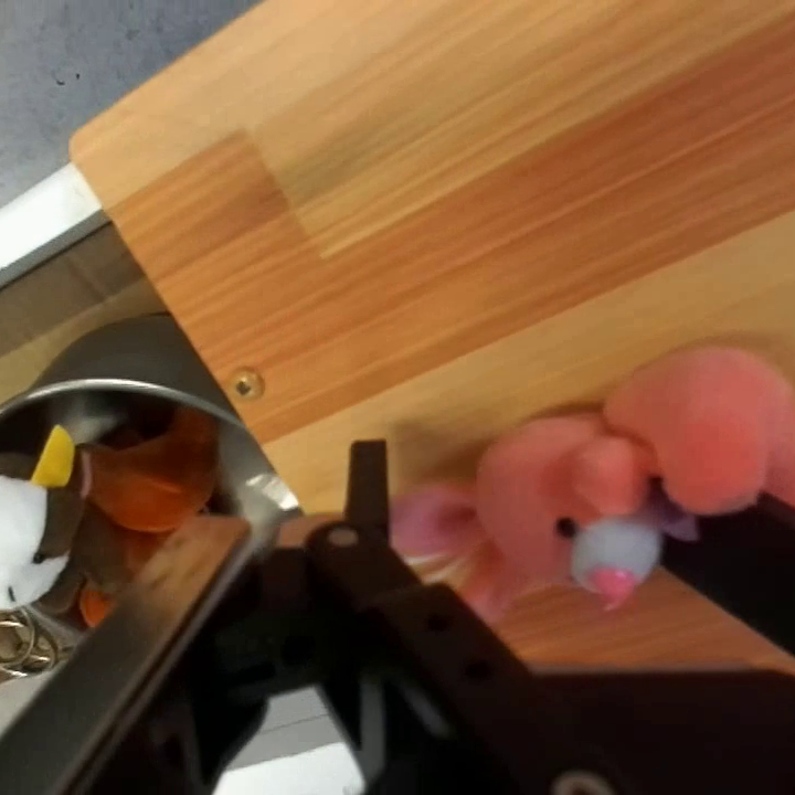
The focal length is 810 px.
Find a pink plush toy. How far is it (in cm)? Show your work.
Location: (563, 517)
Opposite edges: (575, 414), (639, 582)
Apparent span = sqrt((639 - 575)^2 + (582 - 414)^2) = 180 px
Physical span: about 3.5 cm
Depth = focal length * physical span / apparent span = 810 * 3.5 / 180 = 15.8 cm
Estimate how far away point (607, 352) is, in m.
0.165
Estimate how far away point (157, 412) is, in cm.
28.0
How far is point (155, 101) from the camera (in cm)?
16.1
